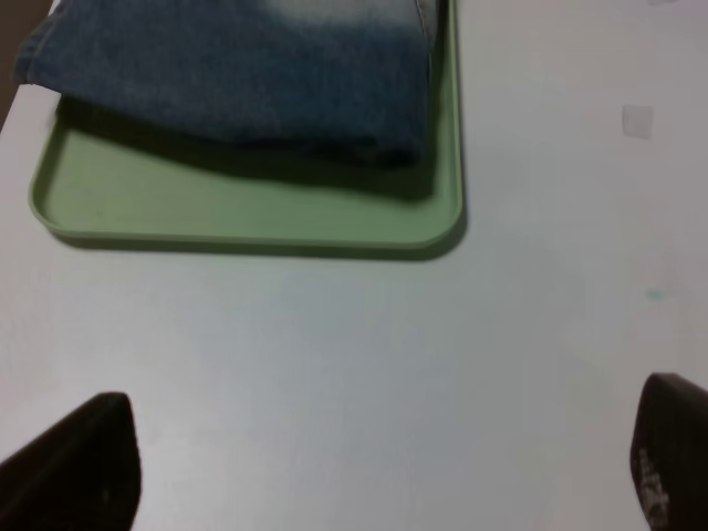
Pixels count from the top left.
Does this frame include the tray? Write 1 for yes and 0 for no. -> 1
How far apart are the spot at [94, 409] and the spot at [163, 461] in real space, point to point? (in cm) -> 21.8 cm
